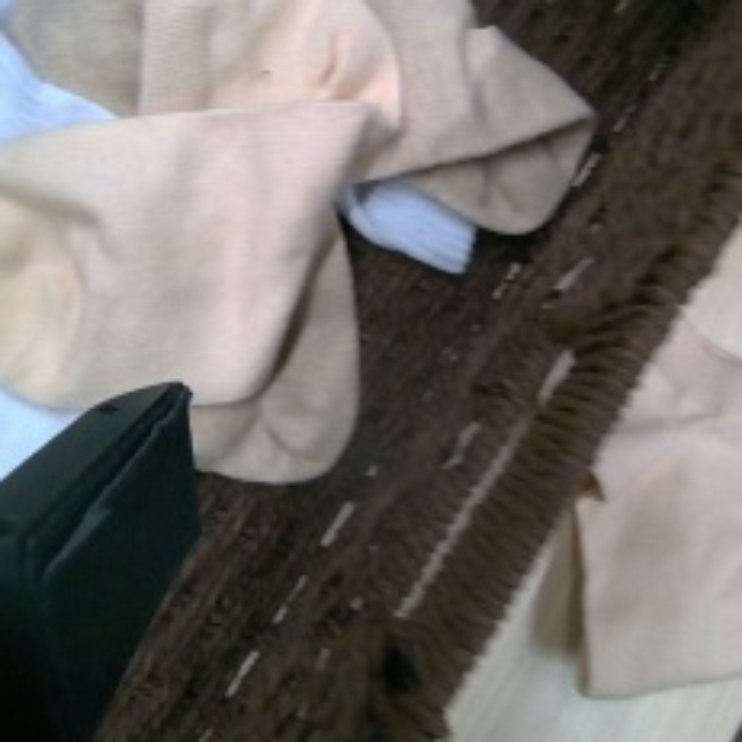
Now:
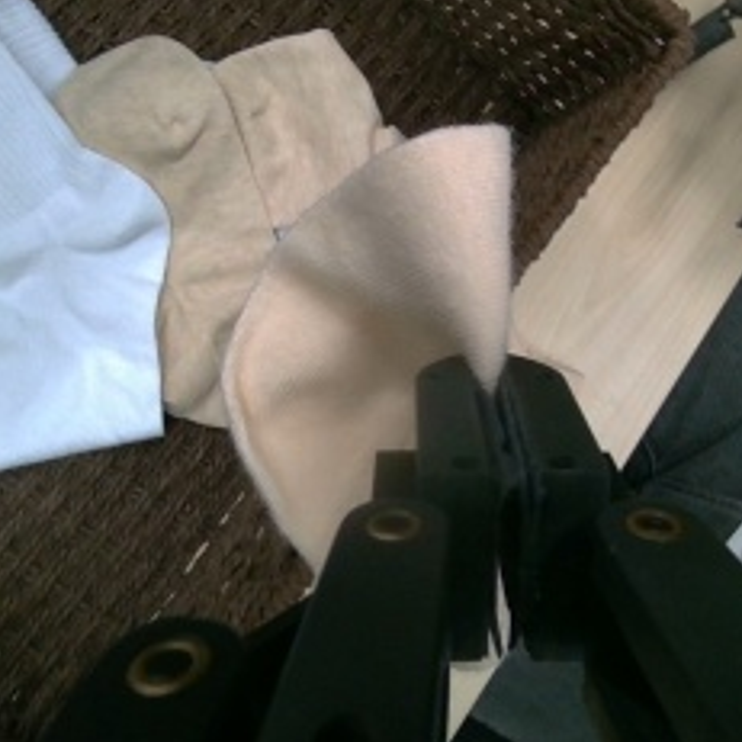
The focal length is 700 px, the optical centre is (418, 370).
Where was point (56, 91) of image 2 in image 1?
[6, 10]
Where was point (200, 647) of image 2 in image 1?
on the gripper
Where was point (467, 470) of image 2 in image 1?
on the gripper
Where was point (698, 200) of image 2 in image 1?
out of view
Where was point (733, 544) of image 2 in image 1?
out of view
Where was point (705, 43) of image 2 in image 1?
out of view
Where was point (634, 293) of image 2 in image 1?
out of view
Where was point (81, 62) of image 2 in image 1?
out of view
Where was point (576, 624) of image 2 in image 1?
on the gripper
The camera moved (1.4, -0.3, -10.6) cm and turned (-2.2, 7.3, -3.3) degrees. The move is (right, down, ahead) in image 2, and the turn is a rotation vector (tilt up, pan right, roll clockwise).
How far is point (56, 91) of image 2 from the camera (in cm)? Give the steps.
Match in image 1: (6, 10)
Lens distortion: small
Without the rotation = (6, 10) rotated by (2.2, -7.3, 3.3) degrees = (-110, -88)
Shift in y = -88 - 91 = -179 px
Pixels from centre = -88 - 370 = -458 px
Depth = (focal length · move down - pixels from centre · move ahead) / shift = (700 · (-0.3) - (-458) · (-10.6)) / (-179) = (-210 - 4854.8) / (-179) = -5064.8 / (-179) = 28.3 cm
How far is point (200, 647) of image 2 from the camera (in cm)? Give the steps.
Match in image 1: it moves with the camera, so can't triangulate
Depth ≈ 5.9 cm
